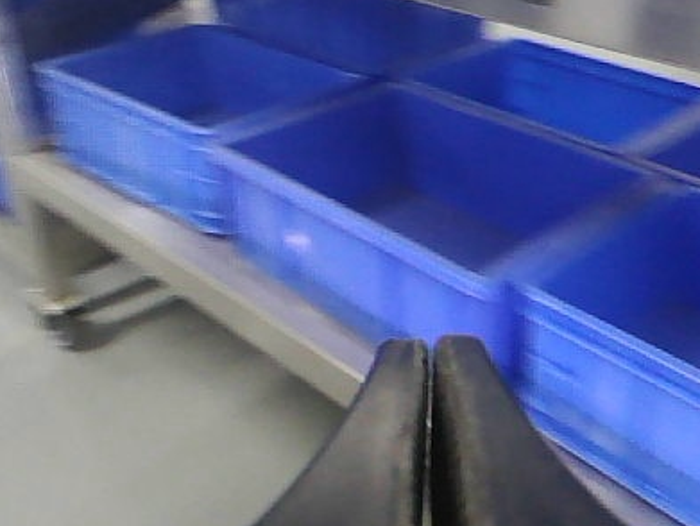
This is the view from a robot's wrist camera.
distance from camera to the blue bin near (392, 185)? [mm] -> Approx. 1325 mm
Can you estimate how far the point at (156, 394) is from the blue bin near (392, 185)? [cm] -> Approx. 61.2 cm
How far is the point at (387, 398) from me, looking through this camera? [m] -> Approx. 0.099 m
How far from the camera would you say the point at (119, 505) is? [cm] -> Approx. 141.3 cm
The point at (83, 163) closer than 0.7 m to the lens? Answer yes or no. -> No
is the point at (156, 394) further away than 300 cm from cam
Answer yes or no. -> No
